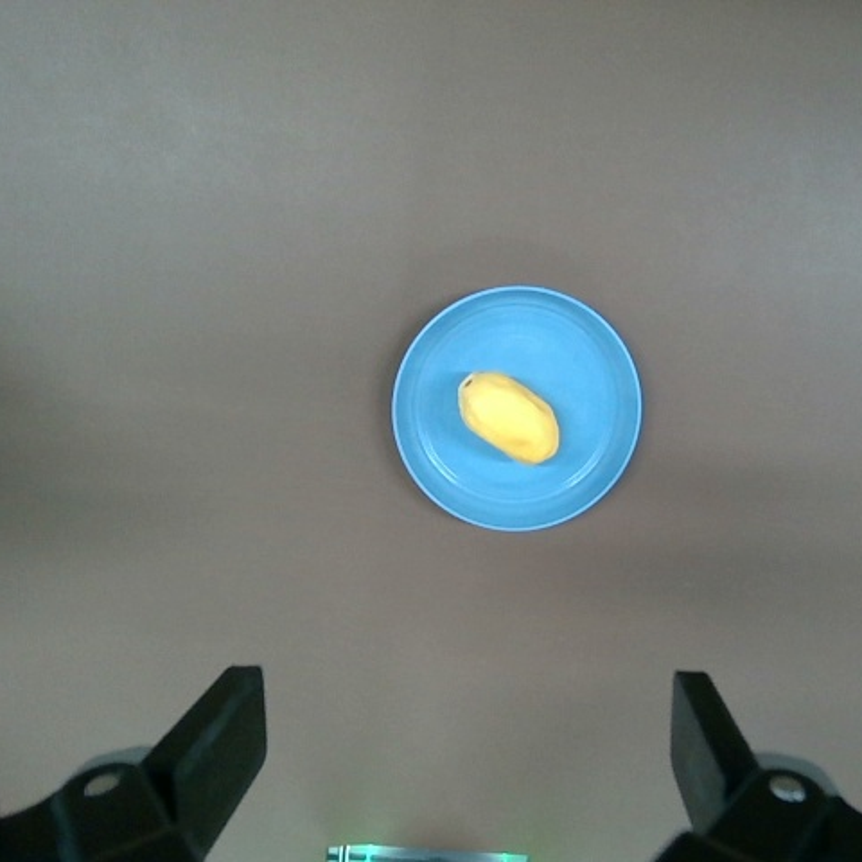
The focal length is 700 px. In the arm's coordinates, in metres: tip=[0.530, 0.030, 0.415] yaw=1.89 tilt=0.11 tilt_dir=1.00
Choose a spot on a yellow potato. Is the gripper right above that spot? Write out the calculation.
Yellow potato: pixel (501, 408)
Spot straight below the gripper: (467, 417)
Offset right in the picture: about 0.025 m
Offset up in the picture: about 0.006 m
Picture right, in the arm's axes = (cos(yaw), sin(yaw)) = (cos(1.89), sin(1.89)) = (-0.314, 0.949)
Picture up, in the arm's axes = (-sin(yaw), cos(yaw)) = (-0.949, -0.314)
Move = offset right * picture right + offset up * picture up = 0.025 * (-0.314, 0.949) + 0.006 * (-0.949, -0.314) = (-0.014, 0.022) m
Target = tip + move = (0.530, 0.030) + (-0.014, 0.022) = (0.516, 0.052) m
Length of the move = sqrt((-0.014)^2 + 0.022^2) = 0.026 m
Lined up (within 0.02 m)? 0.026 >= 0.02, so no
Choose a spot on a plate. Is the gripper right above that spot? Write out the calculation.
Plate: pixel (528, 333)
Spot straight below the gripper: (467, 417)
Offset right in the picture: about 0.050 m
Offset up in the picture: about 0.059 m
Picture right, in the arm's axes = (cos(yaw), sin(yaw)) = (cos(1.89), sin(1.89)) = (-0.314, 0.949)
Picture up, in the arm's axes = (-sin(yaw), cos(yaw)) = (-0.949, -0.314)
Move = offset right * picture right + offset up * picture up = 0.050 * (-0.314, 0.949) + 0.059 * (-0.949, -0.314) = (-0.072, 0.029) m
Target = tip + move = (0.530, 0.030) + (-0.072, 0.029) = (0.458, 0.059) m
Length of the move = sqrt((-0.072)^2 + 0.029^2) = 0.078 m
Lined up (within 0.02 m)? 0.078 >= 0.02, so no
